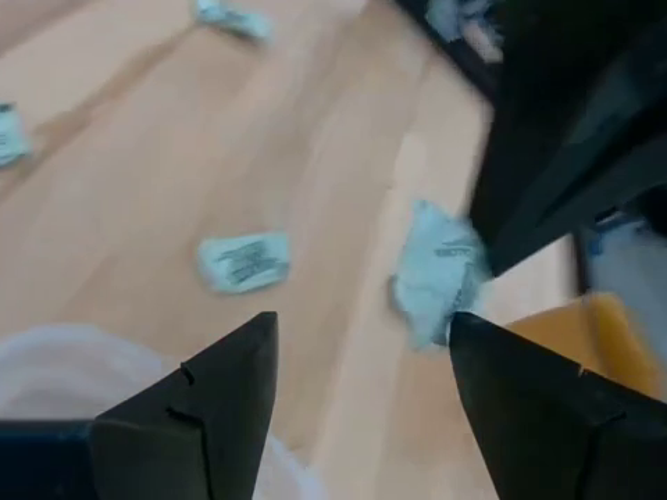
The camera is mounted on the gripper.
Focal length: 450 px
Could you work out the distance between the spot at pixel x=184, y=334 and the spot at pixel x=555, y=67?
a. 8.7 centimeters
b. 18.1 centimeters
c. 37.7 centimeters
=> b
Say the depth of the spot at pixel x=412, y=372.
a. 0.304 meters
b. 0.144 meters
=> a
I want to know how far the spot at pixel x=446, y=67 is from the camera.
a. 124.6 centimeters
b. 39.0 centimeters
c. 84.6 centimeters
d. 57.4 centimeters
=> d
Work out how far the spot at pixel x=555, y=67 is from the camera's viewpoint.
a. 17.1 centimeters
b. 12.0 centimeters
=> b
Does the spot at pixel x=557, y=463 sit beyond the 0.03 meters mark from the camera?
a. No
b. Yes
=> b
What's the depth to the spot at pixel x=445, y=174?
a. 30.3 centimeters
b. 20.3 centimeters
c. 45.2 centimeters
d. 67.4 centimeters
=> c
